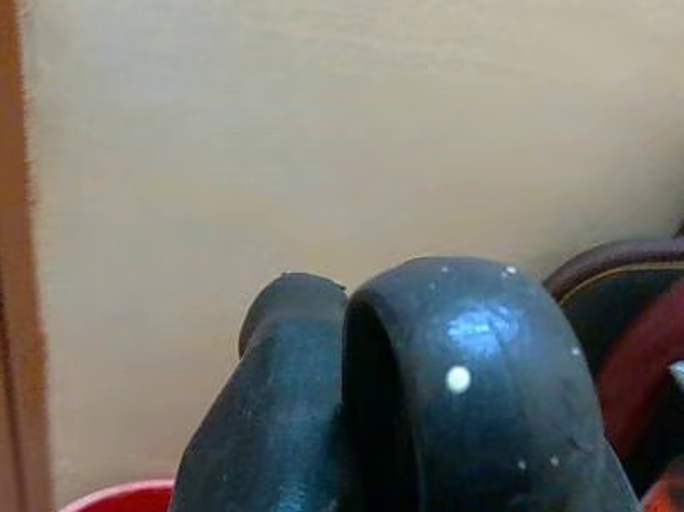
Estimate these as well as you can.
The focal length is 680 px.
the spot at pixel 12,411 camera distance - 65.0 cm
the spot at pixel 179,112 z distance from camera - 49.2 cm
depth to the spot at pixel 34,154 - 50.7 cm
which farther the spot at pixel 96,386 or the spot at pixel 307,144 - the spot at pixel 96,386
